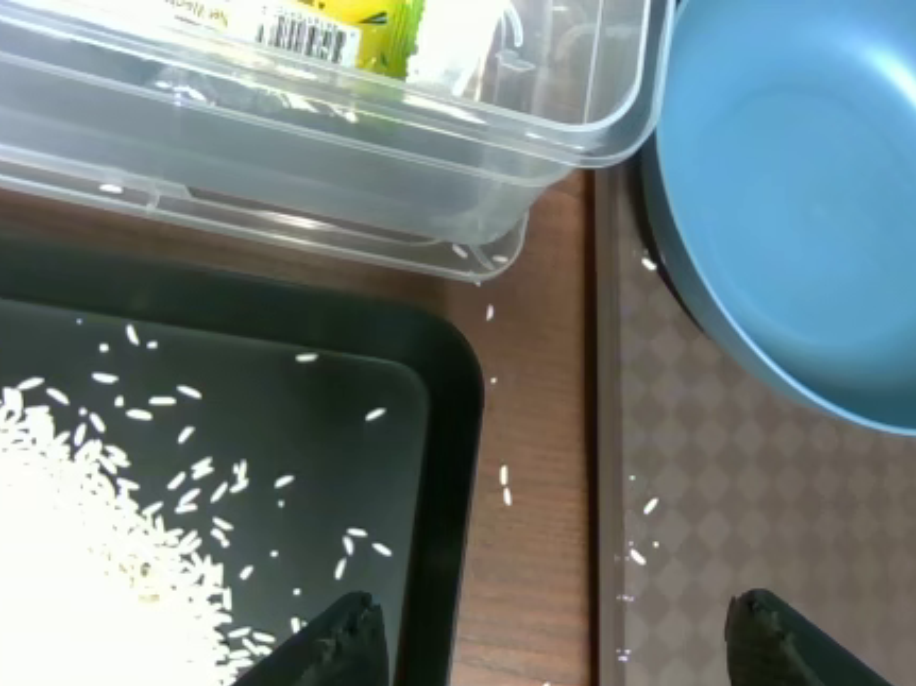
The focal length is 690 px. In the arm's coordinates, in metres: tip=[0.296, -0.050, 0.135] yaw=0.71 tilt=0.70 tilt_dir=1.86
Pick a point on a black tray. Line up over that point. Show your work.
Black tray: at (383, 470)
Spot straight below the gripper: (405, 555)
Error right in the picture ~ -0.009 m
Error up in the picture ~ 0.028 m
Picture right, in the arm's axes = (cos(yaw), sin(yaw)) = (cos(0.71), sin(0.71)) = (0.758, 0.652)
Picture up, in the arm's axes = (-sin(yaw), cos(yaw)) = (-0.652, 0.758)
Move = error right * picture right + error up * picture up = -0.009 * (0.758, 0.652) + 0.028 * (-0.652, 0.758) = (-0.025, 0.015) m
Goal = tip + move = (0.296, -0.050) + (-0.025, 0.015) = (0.271, -0.035) m
Distance to move = sqrt((-0.025)**2 + 0.015**2) = 0.029 m
Already lined up (within 0.02 m)? 0.029 >= 0.02, so no
